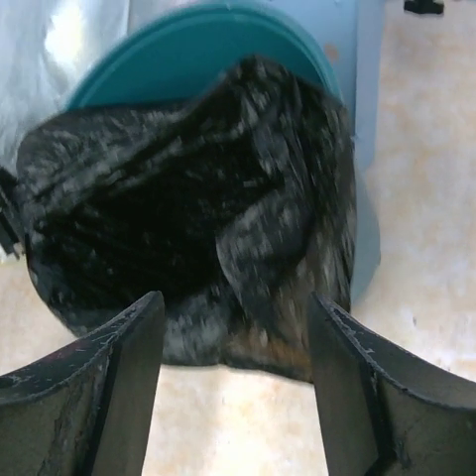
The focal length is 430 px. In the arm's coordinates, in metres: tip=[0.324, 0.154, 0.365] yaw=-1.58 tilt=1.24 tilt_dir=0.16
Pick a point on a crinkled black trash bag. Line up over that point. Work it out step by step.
Crinkled black trash bag: pixel (185, 198)
Spot straight below the gripper: (388, 357)
Error right in the image ≈ -0.096 m
Error up in the image ≈ 0.101 m
Image right, in the arm's axes = (cos(yaw), sin(yaw)) = (cos(-1.58), sin(-1.58)) = (-0.009, -1.000)
Image up, in the arm's axes = (-sin(yaw), cos(yaw)) = (1.000, -0.009)
Move = error right * image right + error up * image up = -0.096 * (-0.009, -1.000) + 0.101 * (1.000, -0.009) = (0.102, 0.095) m
New position = tip + move = (0.324, 0.154) + (0.102, 0.095) = (0.426, 0.249) m
Length of the move = sqrt(0.102^2 + 0.095^2) = 0.139 m
Lined up before moving (within 0.02 m)? 0.139 >= 0.02, so no
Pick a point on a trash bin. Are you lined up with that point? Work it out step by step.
Trash bin: pixel (171, 59)
Spot straight below the gripper: (388, 357)
Error right in the image ≈ -0.107 m
Error up in the image ≈ 0.220 m
Image right, in the arm's axes = (cos(yaw), sin(yaw)) = (cos(-1.58), sin(-1.58)) = (-0.009, -1.000)
Image up, in the arm's axes = (-sin(yaw), cos(yaw)) = (1.000, -0.009)
Move = error right * image right + error up * image up = -0.107 * (-0.009, -1.000) + 0.220 * (1.000, -0.009) = (0.221, 0.105) m
New position = tip + move = (0.324, 0.154) + (0.221, 0.105) = (0.545, 0.259) m
Length of the move = sqrt(0.221^2 + 0.105^2) = 0.245 m
Lined up (within 0.02 m)? 0.245 >= 0.02, so no
